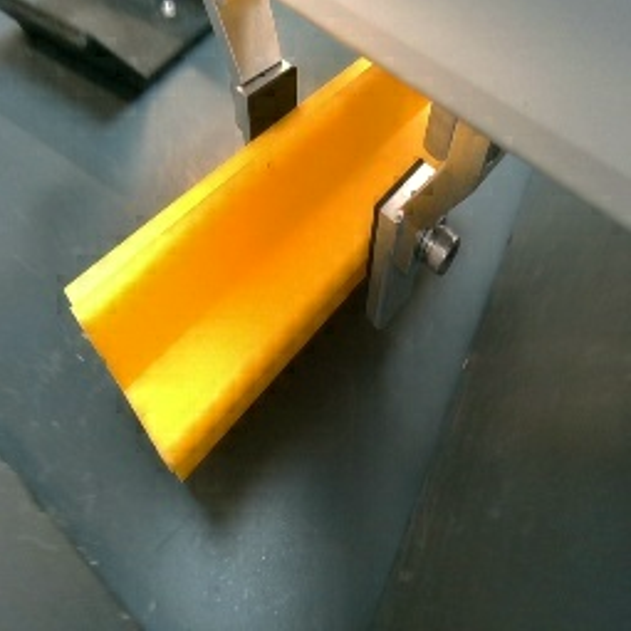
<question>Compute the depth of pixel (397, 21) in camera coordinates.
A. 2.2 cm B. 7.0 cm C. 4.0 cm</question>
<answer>B.</answer>
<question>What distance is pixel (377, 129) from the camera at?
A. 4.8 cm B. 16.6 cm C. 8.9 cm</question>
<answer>B.</answer>
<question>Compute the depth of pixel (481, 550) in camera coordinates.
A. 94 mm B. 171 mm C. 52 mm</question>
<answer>A.</answer>
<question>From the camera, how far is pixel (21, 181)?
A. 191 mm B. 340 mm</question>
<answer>A.</answer>
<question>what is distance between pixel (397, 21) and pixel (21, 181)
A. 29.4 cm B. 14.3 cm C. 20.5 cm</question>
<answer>C.</answer>
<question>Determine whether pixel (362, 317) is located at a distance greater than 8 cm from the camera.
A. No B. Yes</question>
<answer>B.</answer>
